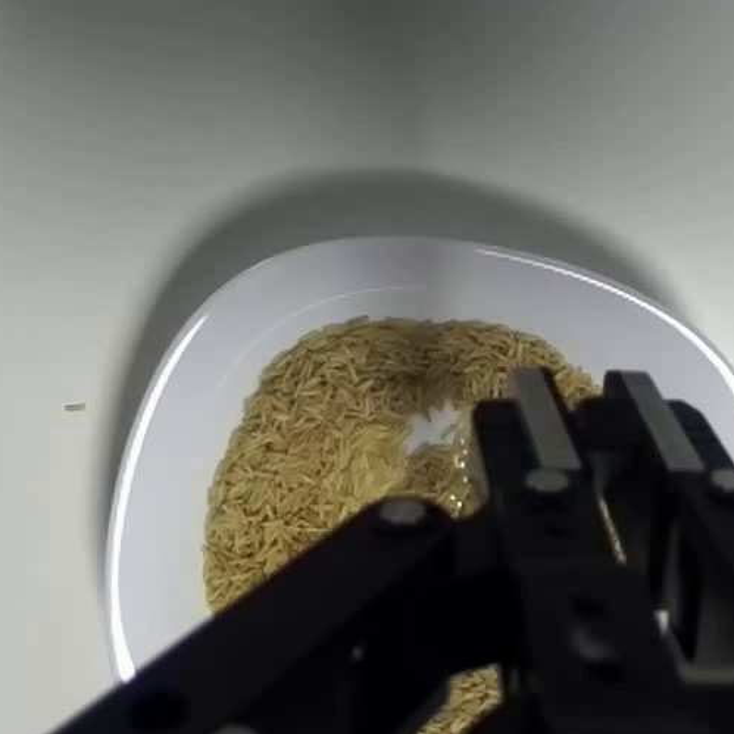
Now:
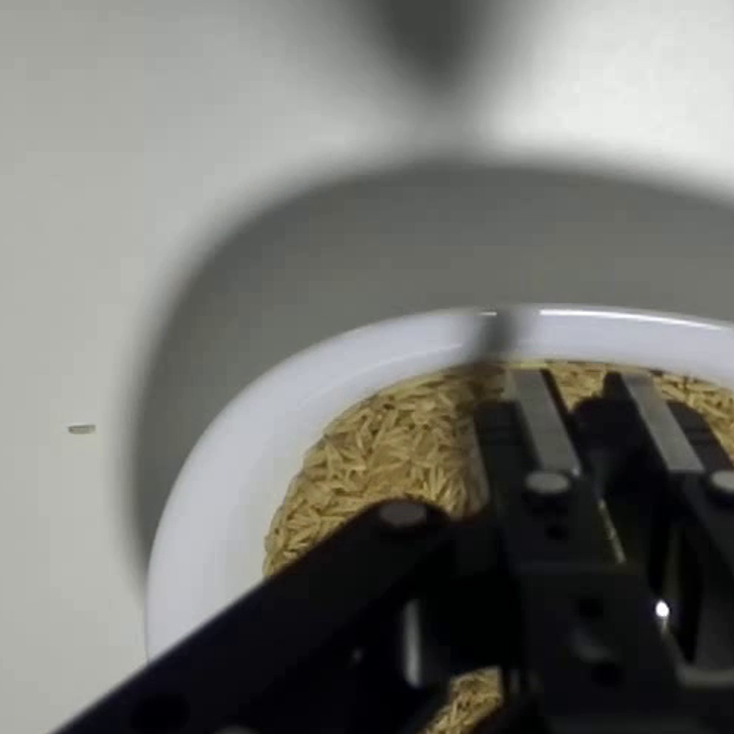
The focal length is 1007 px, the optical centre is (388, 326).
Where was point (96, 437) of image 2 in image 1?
[85, 414]
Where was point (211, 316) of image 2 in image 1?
[185, 301]
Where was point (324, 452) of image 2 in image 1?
[259, 401]
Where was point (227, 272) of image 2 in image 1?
[200, 265]
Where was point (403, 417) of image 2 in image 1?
[317, 368]
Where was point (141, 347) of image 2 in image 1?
[132, 327]
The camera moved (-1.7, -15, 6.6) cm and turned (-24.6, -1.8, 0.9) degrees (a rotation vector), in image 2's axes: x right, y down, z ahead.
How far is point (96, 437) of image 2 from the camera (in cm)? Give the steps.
Match in image 1: (85, 414)
Lens distortion: small
With the camera's turn undone = (85, 414) rotated by (24.6, 1.8, -0.9) degrees = (102, -27)
Shift in y = -27 - 437 = -464 px
Pixels from centre = -27 - 326 = -353 px
Depth = (focal length * move down - pixels from centre * move ahead) / shift = (1007 * (-15) - (-353) * 6.6) / (-464) = (-15105 - (-2329.8)) / (-464) = -12775.2 / (-464) = 27.5 cm
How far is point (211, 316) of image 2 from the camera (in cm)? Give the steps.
Match in image 1: (185, 301)
Lens distortion: small
With the camera's turn undone = (185, 301) rotated by (24.6, 1.8, -0.9) degrees = (193, -160)
Shift in y = -160 - 316 = -476 px
Pixels from centre = -160 - 326 = -486 px
Depth = (focal length * move down - pixels from centre * move ahead) / shift = (1007 * (-15) - (-486) * 6.6) / (-476) = (-15105 - (-3207.6)) / (-476) = -11897.4 / (-476) = 25.0 cm
